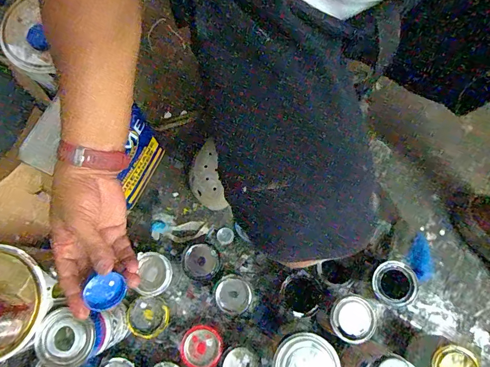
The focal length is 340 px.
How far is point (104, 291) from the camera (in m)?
0.374
